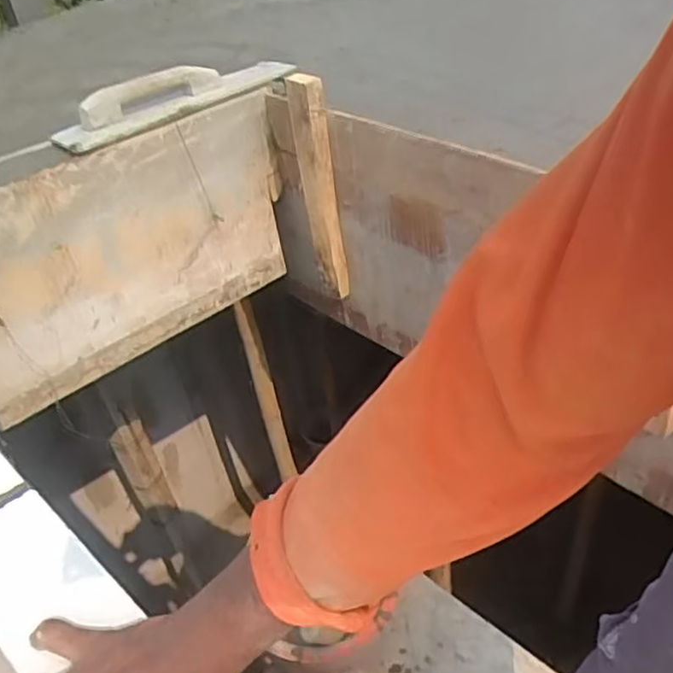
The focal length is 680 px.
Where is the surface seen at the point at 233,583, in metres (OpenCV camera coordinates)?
(-0.056, 0.136, 0.378)

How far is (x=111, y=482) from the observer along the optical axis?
268.8 cm

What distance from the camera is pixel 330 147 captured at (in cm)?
124.1

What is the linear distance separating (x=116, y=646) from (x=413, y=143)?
0.875 metres

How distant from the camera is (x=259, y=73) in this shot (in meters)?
1.345

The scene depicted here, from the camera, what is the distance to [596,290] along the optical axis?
0.773 ft

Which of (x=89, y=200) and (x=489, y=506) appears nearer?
(x=489, y=506)

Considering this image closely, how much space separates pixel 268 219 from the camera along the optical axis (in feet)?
4.644

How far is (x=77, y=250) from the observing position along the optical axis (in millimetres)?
1189

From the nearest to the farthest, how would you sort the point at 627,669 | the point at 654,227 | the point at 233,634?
the point at 654,227 → the point at 233,634 → the point at 627,669

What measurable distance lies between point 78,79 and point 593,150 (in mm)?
1606

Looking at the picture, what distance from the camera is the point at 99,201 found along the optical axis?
118.5 cm

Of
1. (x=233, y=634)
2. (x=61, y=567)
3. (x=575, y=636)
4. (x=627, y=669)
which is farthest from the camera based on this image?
(x=575, y=636)

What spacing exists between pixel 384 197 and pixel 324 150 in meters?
0.143

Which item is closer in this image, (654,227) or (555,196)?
(654,227)

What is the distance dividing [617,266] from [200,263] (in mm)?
1198

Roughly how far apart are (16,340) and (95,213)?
9.87 inches

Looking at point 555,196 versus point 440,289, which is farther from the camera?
point 440,289

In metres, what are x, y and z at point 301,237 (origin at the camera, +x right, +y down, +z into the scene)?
(-0.074, -0.217, 1.506)

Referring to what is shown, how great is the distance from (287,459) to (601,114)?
1529 mm

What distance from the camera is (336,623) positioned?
36.7cm

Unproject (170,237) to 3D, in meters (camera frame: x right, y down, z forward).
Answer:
(-0.305, -0.182, 1.294)

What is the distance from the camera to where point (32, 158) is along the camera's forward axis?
121.2 cm
